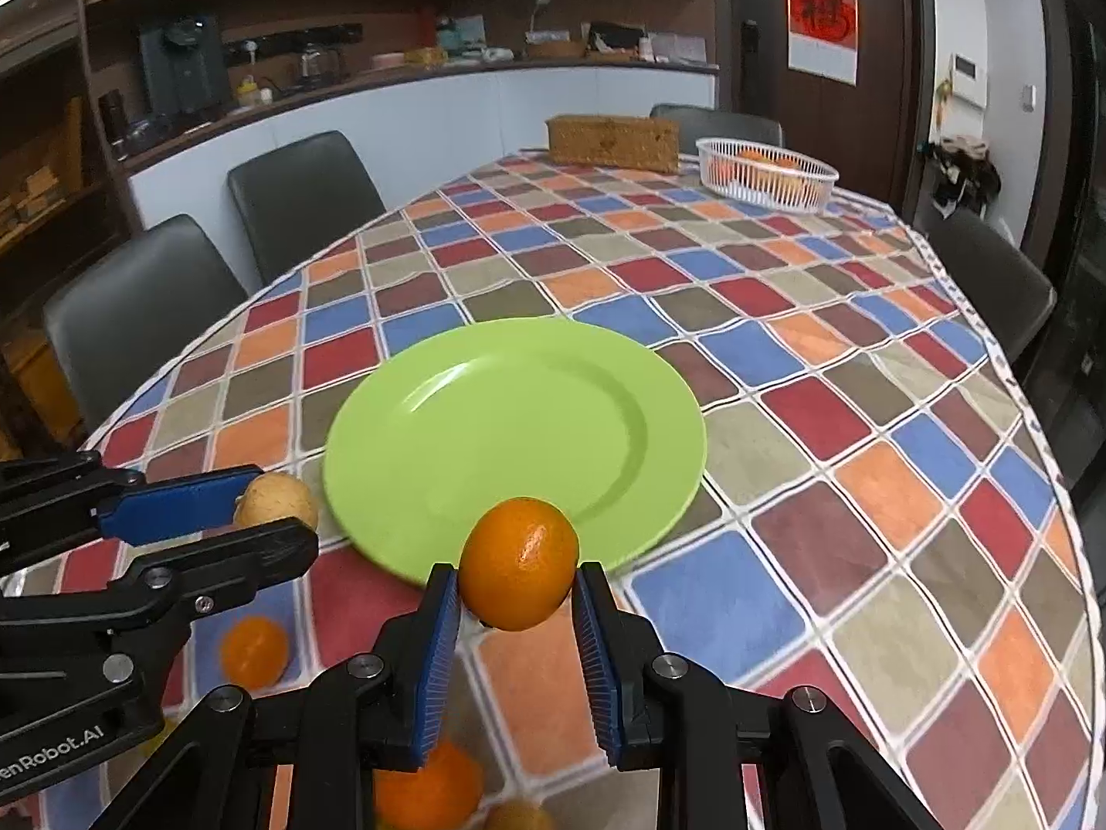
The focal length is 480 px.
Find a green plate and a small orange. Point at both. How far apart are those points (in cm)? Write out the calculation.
Green plate: at (562, 413), depth: about 28.7 cm
Small orange: at (519, 556), depth: about 10.9 cm
Difference across the image: about 5.4 cm
Depth difference = 28.7 - 10.9 = 17.8 cm
Distance = sqrt(difference across the image^2 + depth difference^2) = sqrt(5.4^2 + 17.8^2) = 18.6 cm
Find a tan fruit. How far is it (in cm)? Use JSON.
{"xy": [275, 496], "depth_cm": 13.8}
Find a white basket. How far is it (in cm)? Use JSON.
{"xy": [785, 182], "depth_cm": 57.5}
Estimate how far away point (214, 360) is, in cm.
40.0
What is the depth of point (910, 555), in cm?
19.3
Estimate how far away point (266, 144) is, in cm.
83.1
